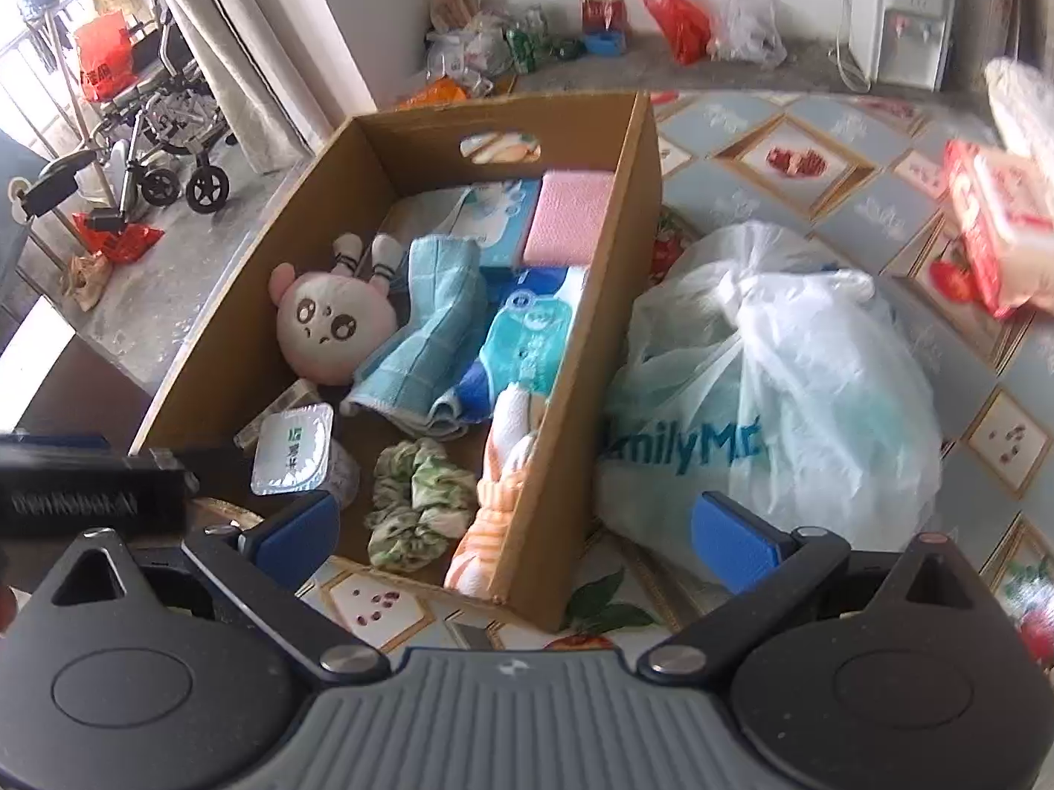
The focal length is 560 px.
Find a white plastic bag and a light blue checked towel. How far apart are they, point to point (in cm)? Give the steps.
White plastic bag: pixel (767, 384), depth ≈ 25.3 cm
Light blue checked towel: pixel (425, 357), depth ≈ 36.7 cm
Gap in the image plane ≈ 18.5 cm
Depth gap = 36.7 - 25.3 = 11.4 cm
Total distance = sqrt(gap in the image plane^2 + depth gap^2) = sqrt(18.5^2 + 11.4^2) = 21.7 cm
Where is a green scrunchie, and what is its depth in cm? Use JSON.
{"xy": [425, 502], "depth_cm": 32.5}
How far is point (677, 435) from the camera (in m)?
0.268
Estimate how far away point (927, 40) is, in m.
1.011
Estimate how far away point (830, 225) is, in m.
0.407
